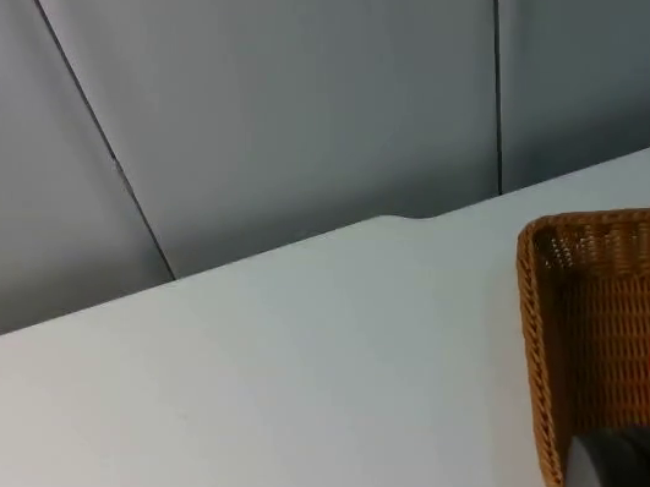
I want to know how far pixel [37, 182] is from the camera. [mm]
Its depth is about 736 mm.
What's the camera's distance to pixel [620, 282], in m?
I'd estimate 0.670 m.
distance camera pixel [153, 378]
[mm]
The depth is 708 mm.
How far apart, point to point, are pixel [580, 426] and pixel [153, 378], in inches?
That's roughly 15.1 in.
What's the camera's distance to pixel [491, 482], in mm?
Approximately 572 mm.
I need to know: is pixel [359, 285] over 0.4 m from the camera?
Yep
